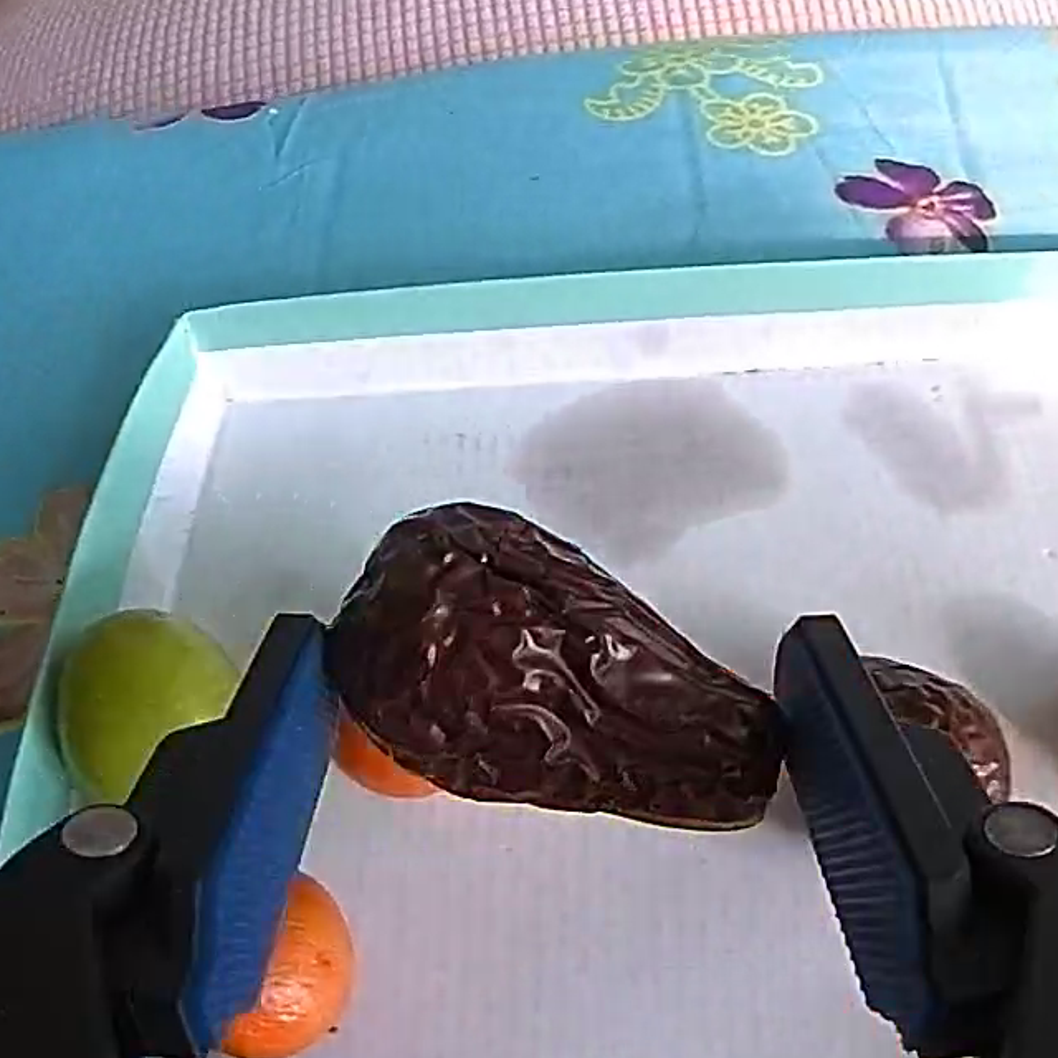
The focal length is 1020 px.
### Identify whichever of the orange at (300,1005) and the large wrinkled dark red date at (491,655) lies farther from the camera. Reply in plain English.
The orange is the farther one.

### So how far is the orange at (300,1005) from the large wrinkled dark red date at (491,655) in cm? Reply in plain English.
8.1 centimeters

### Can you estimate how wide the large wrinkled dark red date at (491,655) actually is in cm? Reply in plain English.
Best guess: 2.8 centimeters.

